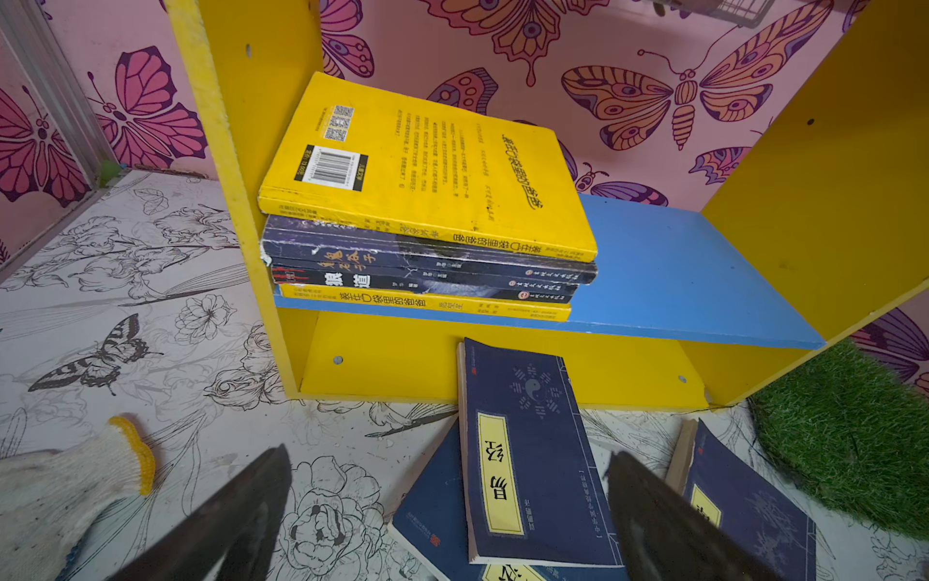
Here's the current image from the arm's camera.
Operator: how much do we translate the arm in the plane at right angles to the fingers to target the yellow book located at (388, 162)
Roughly is fine.
Robot: 4 cm left / 6 cm up.
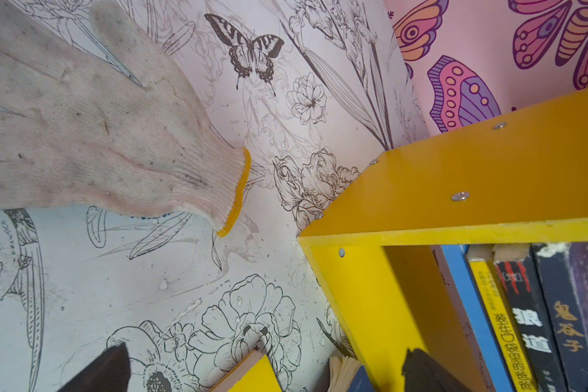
Operator: how much do we translate the arm in the plane at right angles to the fingers to target the white knit glove
Roughly is fine.
Robot: 11 cm left / 4 cm up.
